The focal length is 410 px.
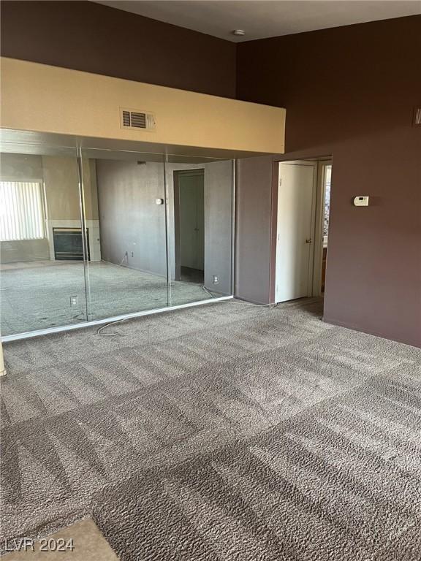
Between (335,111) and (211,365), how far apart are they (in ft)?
11.7

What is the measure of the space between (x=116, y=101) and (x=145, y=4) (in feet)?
4.43

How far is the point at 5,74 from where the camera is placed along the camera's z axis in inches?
146

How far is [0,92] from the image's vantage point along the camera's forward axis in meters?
3.73

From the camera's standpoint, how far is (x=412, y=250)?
182 inches

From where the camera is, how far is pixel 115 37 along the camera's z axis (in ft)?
16.3

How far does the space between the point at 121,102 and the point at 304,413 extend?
3660 millimetres

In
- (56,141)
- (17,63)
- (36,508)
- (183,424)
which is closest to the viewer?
(36,508)

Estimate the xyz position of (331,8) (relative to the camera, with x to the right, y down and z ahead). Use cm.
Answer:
(131, -294, 438)

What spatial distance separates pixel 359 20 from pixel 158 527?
5.37 metres

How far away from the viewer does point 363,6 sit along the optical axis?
4258mm

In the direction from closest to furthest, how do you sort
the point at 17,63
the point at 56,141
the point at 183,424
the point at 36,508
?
the point at 36,508, the point at 183,424, the point at 17,63, the point at 56,141

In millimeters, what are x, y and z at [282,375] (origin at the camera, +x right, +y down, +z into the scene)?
(703, 924, 3959)

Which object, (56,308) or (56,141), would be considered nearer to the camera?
(56,141)

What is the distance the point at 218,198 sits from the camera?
695cm

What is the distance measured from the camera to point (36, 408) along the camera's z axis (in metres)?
3.30

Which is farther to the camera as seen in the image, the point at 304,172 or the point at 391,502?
the point at 304,172

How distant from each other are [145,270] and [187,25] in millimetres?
3607

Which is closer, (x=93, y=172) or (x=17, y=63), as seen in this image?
(x=17, y=63)

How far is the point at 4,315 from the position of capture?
17.4ft

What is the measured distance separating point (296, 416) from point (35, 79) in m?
3.88

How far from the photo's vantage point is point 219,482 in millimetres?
2465

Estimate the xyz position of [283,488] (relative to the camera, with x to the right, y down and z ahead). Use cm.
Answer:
(44, 124, 242)
